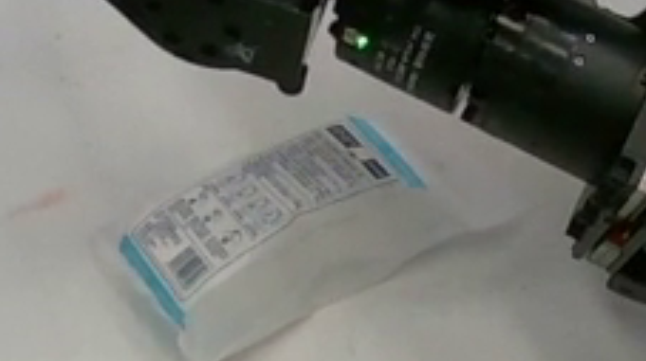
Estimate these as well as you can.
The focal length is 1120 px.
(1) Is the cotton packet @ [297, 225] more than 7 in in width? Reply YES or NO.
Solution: NO
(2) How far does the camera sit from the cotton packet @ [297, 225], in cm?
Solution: Somewhere near 46.9 cm.
